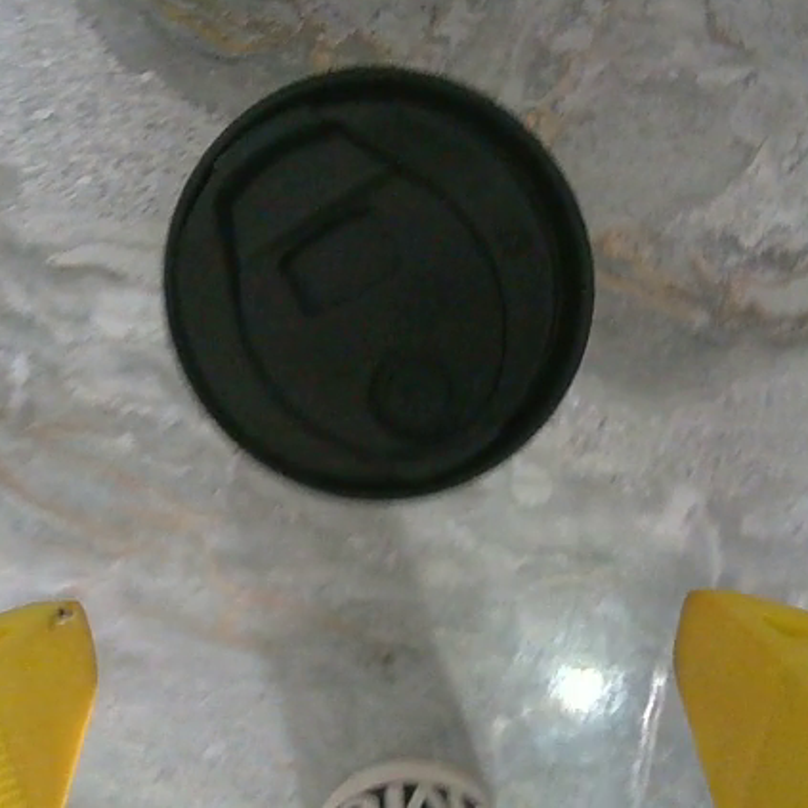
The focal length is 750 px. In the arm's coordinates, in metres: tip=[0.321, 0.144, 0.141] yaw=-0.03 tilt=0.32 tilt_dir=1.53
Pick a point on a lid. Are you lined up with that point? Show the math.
Lid: pixel (381, 283)
Where the gripper would land: (381, 492)
Gap right in the picture ≈ 0.001 m
Gap up in the picture ≈ 0.042 m
Picture right, in the arm's axes = (cos(yaw), sin(yaw)) = (cos(-0.03), sin(-0.03)) = (1.000, -0.030)
Picture up, in the arm's axes = (-sin(yaw), cos(yaw)) = (0.030, 1.000)
Move = gap right × picture right + gap up × picture up = 0.001 × (1.000, -0.030) + 0.042 × (0.030, 1.000) = (0.002, 0.042) m
Target = tip + move = (0.321, 0.144) + (0.002, 0.042) = (0.323, 0.186) m
Length of the move = √(0.002² + 0.042²) = 0.042 m
Lined up (within 0.02 m)? 0.042 ≥ 0.02, so no
